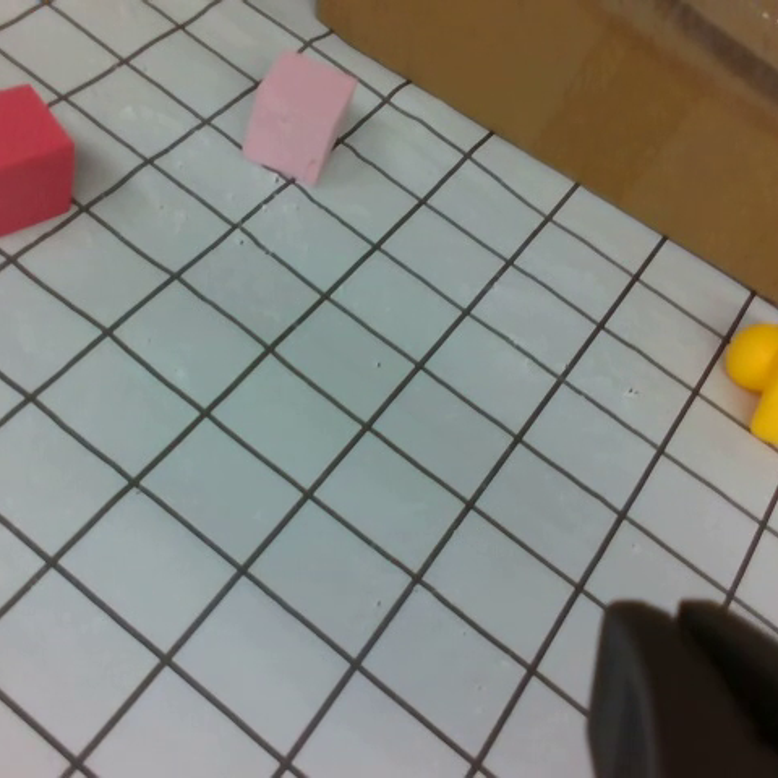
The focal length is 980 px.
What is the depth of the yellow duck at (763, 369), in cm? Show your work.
True size ≈ 4.9 cm
Edges: (763, 324), (763, 438)
Apparent size = 438 − 324 = 114 px
Distance from the camera = focal length × true size / apparent size = 980 × 4.9 / 114 = 42.1 cm
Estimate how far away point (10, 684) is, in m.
0.295
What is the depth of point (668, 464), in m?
0.400
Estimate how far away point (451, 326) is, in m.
0.411
